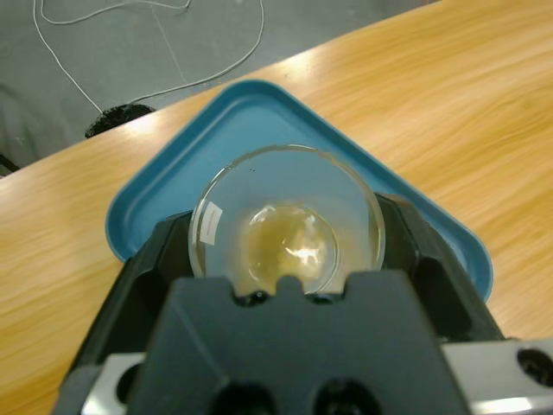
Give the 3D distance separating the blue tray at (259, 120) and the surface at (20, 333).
23.2cm
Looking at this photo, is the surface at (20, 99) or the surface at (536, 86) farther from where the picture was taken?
The surface at (20, 99)
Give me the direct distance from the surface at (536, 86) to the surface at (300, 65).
20.6cm
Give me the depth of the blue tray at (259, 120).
20.3cm
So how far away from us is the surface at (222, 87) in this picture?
20.7cm
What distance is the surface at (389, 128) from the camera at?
20.5cm
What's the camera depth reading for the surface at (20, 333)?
17.5cm
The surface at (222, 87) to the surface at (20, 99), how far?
145.2cm
